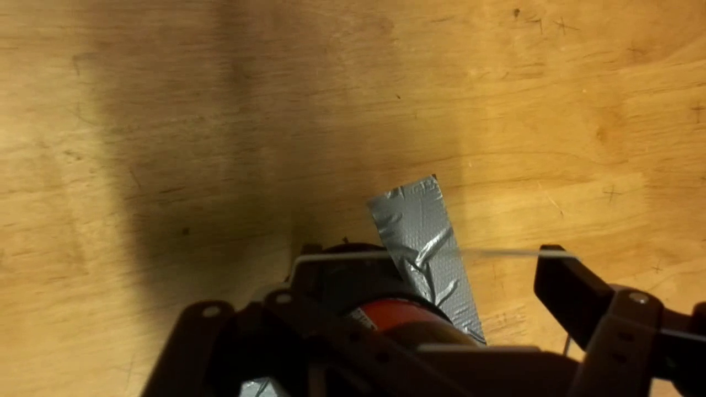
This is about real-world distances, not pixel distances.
distance point (653, 93) and point (459, 299)
Tell me briefly.
approx 20.9 cm
Is point (682, 215) further away from the camera than point (456, 171)? True or false?
true
which one closer to camera, point (329, 204) or point (670, 96)? Tell me briefly.
Point (329, 204) sits closer.
Distance between point (682, 215) and point (670, 96) please
Tell me briefly.
Estimated: 9.2 cm.
